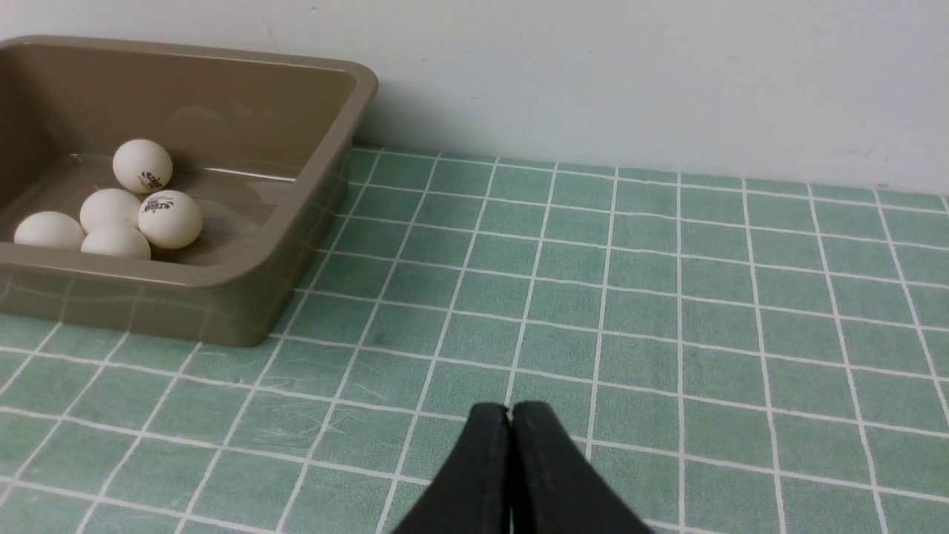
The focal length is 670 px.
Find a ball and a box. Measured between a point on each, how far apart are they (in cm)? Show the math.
Ball: pixel (143, 165), depth ≈ 48.8 cm
Box: pixel (252, 113), depth ≈ 49.9 cm
Difference across the image ≈ 8.5 cm
Depth difference = 49.9 - 48.8 = 1.1 cm
Straight-line distance = √(difference across the image² + depth difference²) = √(8.5² + 1.1²) = 8.6 cm
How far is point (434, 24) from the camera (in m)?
0.482
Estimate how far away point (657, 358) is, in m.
0.401
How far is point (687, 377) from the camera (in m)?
0.391
